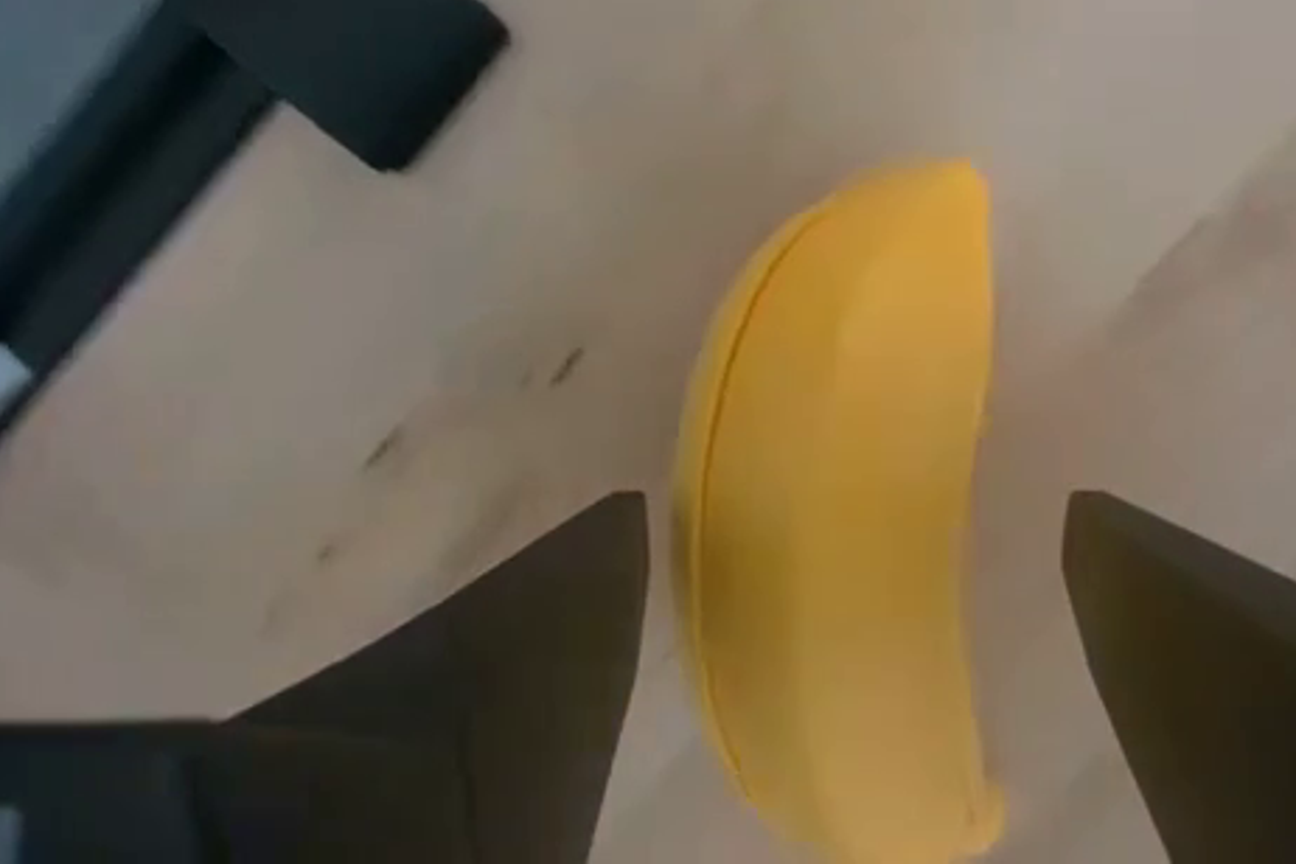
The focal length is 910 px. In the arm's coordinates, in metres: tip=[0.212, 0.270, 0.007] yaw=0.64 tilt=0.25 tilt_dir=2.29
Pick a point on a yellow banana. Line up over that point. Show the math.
Yellow banana: at (842, 368)
Spot straight below the gripper: (871, 519)
Gap right in the picture ≈ -0.004 m
Gap up in the picture ≈ 0.019 m
Picture right, in the arm's axes = (cos(yaw), sin(yaw)) = (cos(0.64), sin(0.64)) = (0.802, 0.597)
Picture up, in the arm's axes = (-sin(yaw), cos(yaw)) = (-0.597, 0.802)
Move = gap right × picture right + gap up × picture up = -0.004 × (0.802, 0.597) + 0.019 × (-0.597, 0.802) = (-0.015, 0.013) m
New position = tip + move = (0.212, 0.270) + (-0.015, 0.013) = (0.197, 0.283) m
Length of the move = √((-0.015)² + 0.013²) = 0.01985 m
Lined up before moving (within 0.02 m)? 0.01985 < 0.02, so yes
